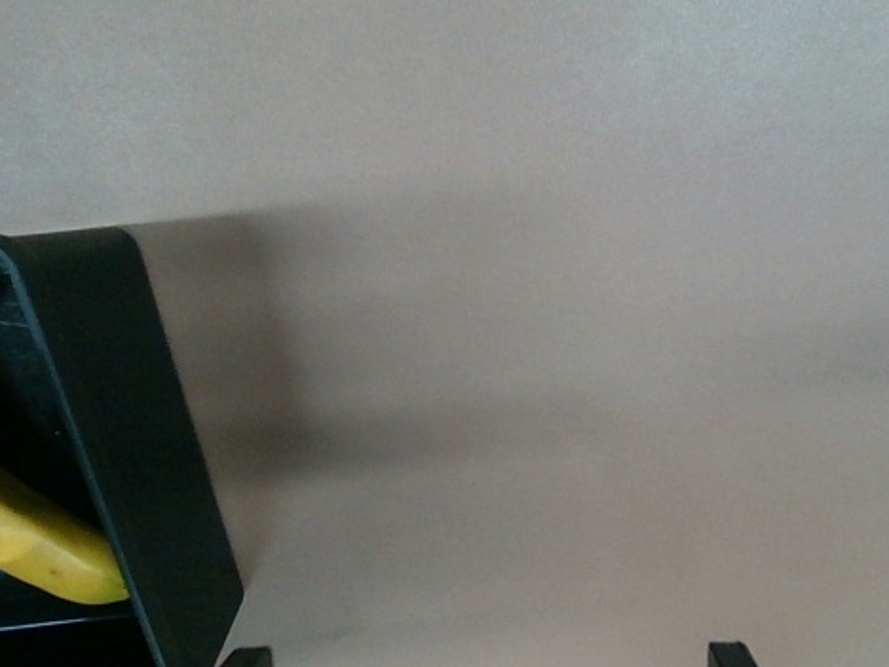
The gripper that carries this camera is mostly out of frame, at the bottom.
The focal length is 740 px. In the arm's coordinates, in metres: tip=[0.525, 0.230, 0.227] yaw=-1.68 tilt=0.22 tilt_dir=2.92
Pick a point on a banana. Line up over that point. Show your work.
Banana: pixel (23, 550)
Where the gripper would land: (525, 357)
Offset right in the image ≈ -0.253 m
Offset up in the image ≈ -0.086 m
Image right, in the arm's axes = (cos(yaw), sin(yaw)) = (cos(-1.68), sin(-1.68)) = (-0.109, -0.994)
Image up, in the arm's axes = (-sin(yaw), cos(yaw)) = (0.994, -0.109)
Move = offset right × image right + offset up × image up = -0.253 × (-0.109, -0.994) + (-0.086) × (0.994, -0.109) = (-0.058, 0.261) m
Goal = tip + move = (0.525, 0.230) + (-0.058, 0.261) = (0.467, 0.491) m
Length of the move = √((-0.058)² + 0.261²) = 0.267 m
Lined up already (within 0.02 m)? 0.267 ≥ 0.02, so no
